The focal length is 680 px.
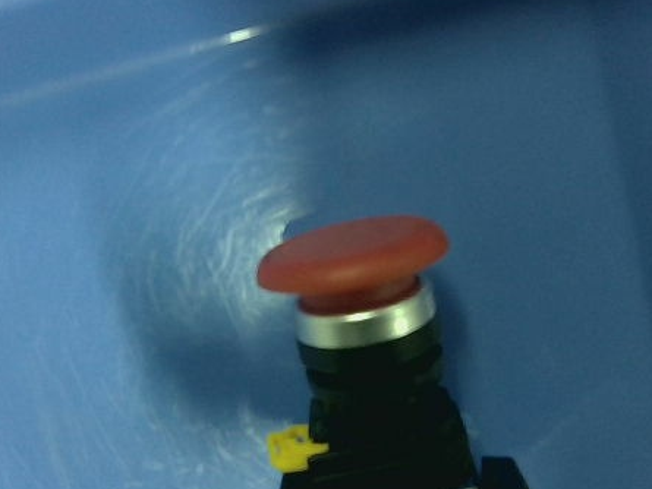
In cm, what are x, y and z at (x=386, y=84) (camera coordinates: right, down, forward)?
(1.4, -3.8, 16.1)

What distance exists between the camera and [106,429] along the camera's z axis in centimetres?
17.7

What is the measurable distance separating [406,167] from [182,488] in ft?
0.334

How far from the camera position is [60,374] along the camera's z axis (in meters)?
0.176

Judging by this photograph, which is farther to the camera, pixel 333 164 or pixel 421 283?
pixel 333 164

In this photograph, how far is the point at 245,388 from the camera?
17.4cm

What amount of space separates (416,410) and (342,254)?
0.123ft

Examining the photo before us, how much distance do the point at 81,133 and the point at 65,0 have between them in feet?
0.100

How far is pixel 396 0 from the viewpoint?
0.157m

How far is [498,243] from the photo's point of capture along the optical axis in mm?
167

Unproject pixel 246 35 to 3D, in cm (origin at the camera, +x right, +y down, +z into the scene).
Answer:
(-1.9, -4.9, 16.1)

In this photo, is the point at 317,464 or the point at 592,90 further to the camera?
the point at 592,90

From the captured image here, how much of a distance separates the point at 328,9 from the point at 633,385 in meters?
0.120

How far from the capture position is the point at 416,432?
0.460 feet

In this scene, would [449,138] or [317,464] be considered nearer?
[317,464]

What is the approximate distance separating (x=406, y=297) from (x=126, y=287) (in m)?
0.075

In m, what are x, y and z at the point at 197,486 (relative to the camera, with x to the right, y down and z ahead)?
(-0.034, 0.064, 0.179)

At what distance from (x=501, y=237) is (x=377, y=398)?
5.3 centimetres

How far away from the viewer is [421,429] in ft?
0.459

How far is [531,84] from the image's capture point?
161 mm

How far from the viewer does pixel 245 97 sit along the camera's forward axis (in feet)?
0.536
